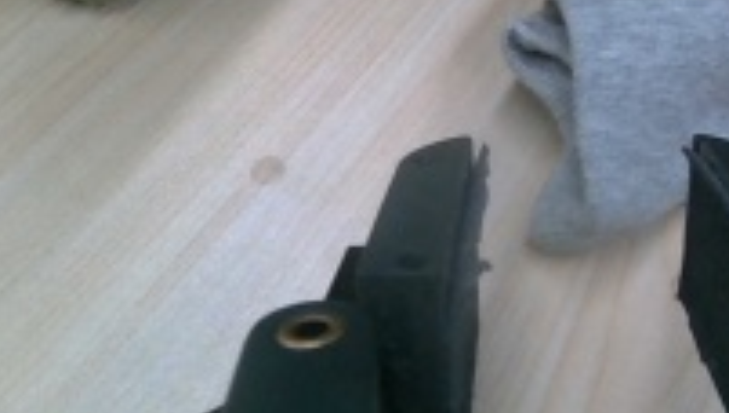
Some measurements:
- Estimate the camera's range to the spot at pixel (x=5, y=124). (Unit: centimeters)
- 15.8 centimeters
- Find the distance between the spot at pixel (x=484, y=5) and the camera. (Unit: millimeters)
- 180 millimeters
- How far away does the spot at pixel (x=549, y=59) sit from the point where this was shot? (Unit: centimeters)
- 14.7 centimeters
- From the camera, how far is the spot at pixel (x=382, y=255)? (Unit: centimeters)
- 7.5 centimeters
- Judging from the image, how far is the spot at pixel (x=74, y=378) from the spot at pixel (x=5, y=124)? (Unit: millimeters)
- 52 millimeters
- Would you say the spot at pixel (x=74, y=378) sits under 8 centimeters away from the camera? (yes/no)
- no
